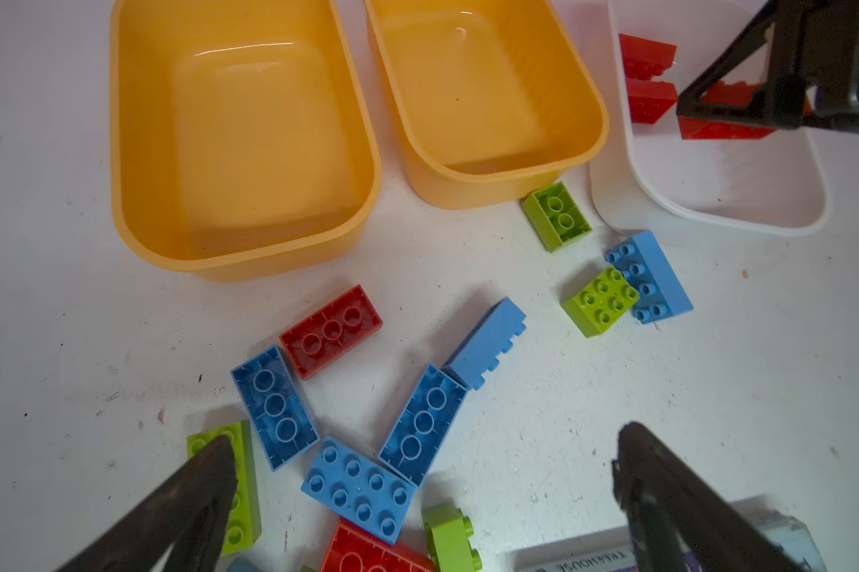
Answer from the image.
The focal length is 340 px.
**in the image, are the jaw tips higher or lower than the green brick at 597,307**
In the image, the jaw tips appear lower than the green brick at 597,307.

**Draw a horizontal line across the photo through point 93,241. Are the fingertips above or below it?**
In the photo, the fingertips are below point 93,241.

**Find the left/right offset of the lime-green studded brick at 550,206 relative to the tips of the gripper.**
Best guess: 130 mm to the right.

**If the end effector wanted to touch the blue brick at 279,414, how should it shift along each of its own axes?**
The fingertips will meet the blue brick at 279,414 after a gripper-frame move of 73 mm to the left, 86 mm down and 90 mm forward.

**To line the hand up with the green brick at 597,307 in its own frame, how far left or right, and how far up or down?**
Go 155 mm to the right and 55 mm down.

